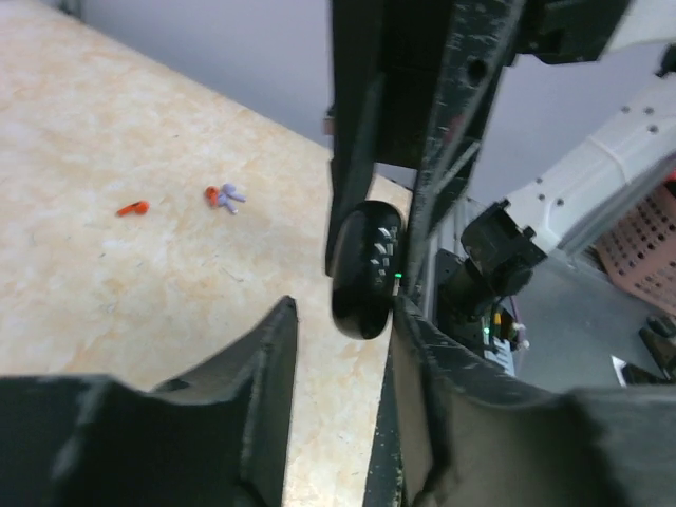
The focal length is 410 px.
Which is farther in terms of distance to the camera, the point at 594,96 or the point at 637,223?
the point at 637,223

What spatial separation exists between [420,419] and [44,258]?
0.403m

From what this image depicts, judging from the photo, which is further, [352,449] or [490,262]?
[490,262]

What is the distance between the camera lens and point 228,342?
38.7 cm

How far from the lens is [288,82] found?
732 millimetres

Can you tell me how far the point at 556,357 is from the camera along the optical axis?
56.6cm

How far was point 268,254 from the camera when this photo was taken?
0.486 meters

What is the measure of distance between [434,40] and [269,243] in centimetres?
36.7

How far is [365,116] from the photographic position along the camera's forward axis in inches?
6.07

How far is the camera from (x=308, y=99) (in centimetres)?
74.3

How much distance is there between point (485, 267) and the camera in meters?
0.465

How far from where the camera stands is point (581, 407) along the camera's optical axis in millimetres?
33

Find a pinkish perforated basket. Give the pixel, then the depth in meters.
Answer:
(638, 257), 0.753 meters

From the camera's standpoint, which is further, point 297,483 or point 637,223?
point 637,223

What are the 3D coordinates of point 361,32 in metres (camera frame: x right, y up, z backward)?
(0.006, 0.078, -0.144)

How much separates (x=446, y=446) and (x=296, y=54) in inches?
29.26

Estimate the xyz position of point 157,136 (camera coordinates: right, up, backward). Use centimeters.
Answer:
(-24.9, 15.8, -55.1)

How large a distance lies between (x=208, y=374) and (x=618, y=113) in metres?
0.480
